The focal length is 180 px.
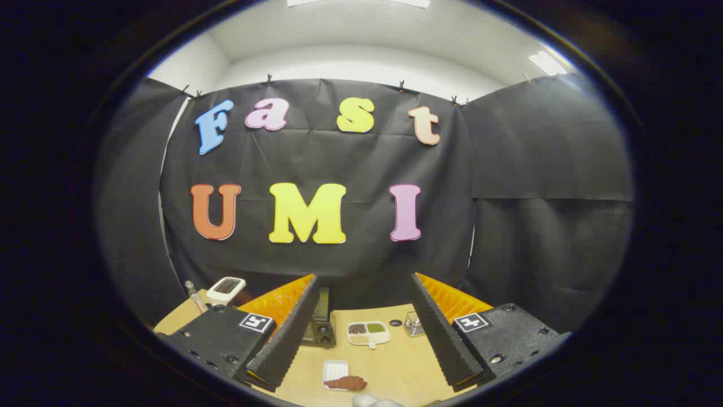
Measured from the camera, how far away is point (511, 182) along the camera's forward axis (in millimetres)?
680

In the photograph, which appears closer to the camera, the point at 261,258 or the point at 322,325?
the point at 322,325

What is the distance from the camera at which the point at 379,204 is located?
84.6 centimetres

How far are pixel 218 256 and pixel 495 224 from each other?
1.431 meters

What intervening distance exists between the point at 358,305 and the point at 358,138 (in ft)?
3.111

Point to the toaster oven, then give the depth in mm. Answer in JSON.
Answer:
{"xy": [319, 324], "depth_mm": 387}

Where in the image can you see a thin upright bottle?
[196,298]

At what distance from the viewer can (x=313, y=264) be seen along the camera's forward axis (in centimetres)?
77.2

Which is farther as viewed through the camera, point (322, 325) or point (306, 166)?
point (306, 166)

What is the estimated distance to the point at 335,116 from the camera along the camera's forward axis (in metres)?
0.794

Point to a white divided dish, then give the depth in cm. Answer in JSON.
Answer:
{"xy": [367, 333], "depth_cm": 52.7}

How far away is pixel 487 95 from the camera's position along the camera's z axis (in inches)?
28.41

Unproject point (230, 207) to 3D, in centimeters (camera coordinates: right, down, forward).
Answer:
(-64.9, 0.4, 68.9)

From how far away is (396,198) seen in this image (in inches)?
33.00

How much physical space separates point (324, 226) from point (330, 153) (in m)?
0.390

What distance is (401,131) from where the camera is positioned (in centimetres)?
86.5

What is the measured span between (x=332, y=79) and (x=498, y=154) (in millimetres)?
1032

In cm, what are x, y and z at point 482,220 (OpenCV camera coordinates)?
(63.8, 8.6, 85.1)

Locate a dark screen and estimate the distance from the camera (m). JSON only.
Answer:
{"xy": [225, 288], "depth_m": 0.503}

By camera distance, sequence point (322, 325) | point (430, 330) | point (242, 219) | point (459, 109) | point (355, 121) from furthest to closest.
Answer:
point (459, 109)
point (355, 121)
point (242, 219)
point (322, 325)
point (430, 330)

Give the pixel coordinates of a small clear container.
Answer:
(414, 324)

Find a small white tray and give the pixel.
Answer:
[334, 371]

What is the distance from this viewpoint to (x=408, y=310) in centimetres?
71.0
